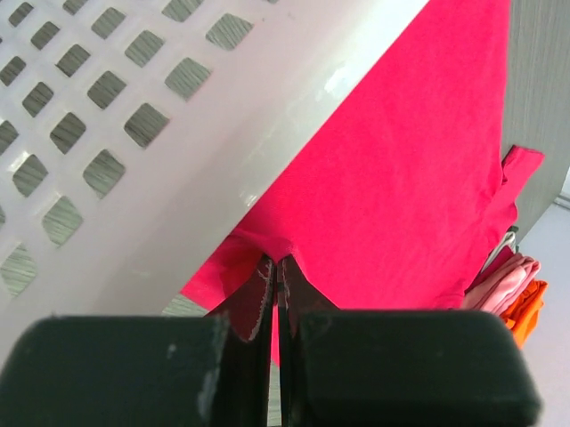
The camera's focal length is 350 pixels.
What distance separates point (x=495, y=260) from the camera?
roughly 64.7 centimeters
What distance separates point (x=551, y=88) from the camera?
roughly 44.0 centimeters
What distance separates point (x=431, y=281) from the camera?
roughly 47.8 centimeters
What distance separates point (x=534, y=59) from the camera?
roughly 36.5 centimeters
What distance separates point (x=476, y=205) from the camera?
roughly 44.9 centimeters
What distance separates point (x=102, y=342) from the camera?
roughly 3.2 centimeters
